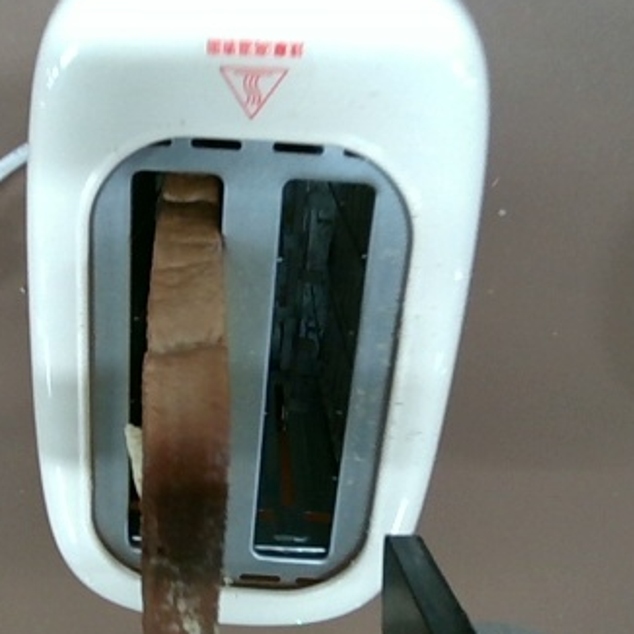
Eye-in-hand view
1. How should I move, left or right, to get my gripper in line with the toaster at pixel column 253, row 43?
Right
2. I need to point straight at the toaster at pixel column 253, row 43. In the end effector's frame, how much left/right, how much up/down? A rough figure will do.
Right by 2 cm / up by 11 cm
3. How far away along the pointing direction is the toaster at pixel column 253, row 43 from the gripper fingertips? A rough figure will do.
3 cm
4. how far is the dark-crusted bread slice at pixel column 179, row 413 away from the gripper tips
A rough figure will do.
3 cm
